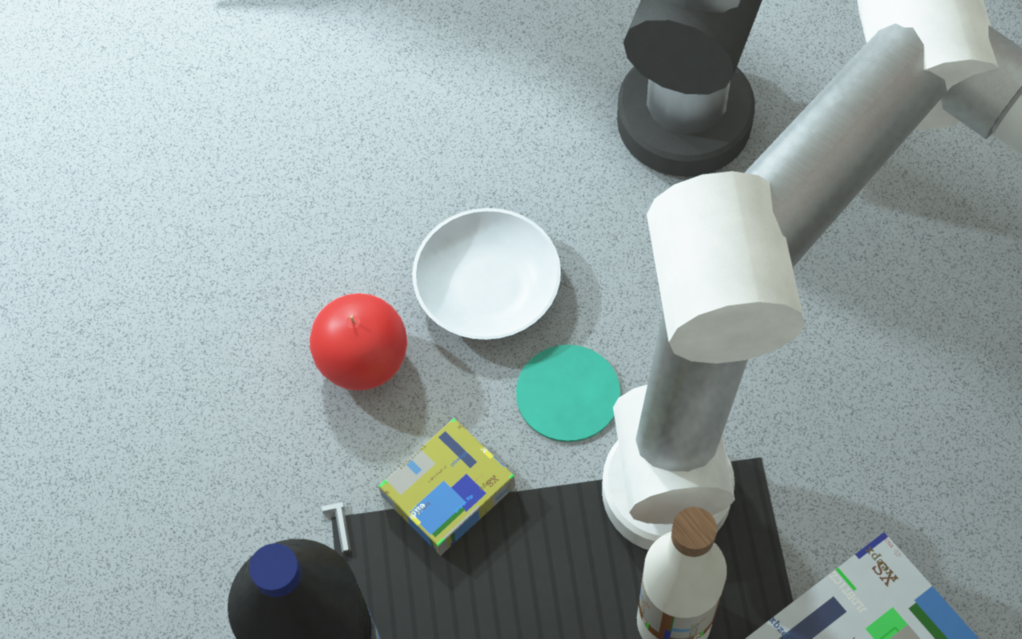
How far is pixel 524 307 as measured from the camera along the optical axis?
138.9 centimetres

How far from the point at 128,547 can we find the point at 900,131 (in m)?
0.72

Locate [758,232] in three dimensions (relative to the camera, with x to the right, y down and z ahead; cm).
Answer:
(14.7, -5.2, 92.9)

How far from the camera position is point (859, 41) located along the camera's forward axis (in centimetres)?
151.2

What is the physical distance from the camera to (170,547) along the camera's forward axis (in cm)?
130.8

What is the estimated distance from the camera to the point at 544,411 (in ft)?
4.42

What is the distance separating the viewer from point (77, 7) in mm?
1561

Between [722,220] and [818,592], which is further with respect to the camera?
[818,592]

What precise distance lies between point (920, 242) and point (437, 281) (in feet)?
1.43

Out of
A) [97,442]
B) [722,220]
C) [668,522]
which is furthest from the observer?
[97,442]

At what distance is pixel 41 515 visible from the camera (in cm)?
132.4

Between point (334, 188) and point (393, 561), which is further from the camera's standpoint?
point (334, 188)

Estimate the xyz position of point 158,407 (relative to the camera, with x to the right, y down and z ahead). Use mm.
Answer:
(-308, 77, 1365)

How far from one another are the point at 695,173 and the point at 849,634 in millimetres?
446

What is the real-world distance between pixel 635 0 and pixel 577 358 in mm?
395

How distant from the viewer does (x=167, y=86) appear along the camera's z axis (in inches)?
59.64

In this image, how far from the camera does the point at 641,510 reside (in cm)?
120.9
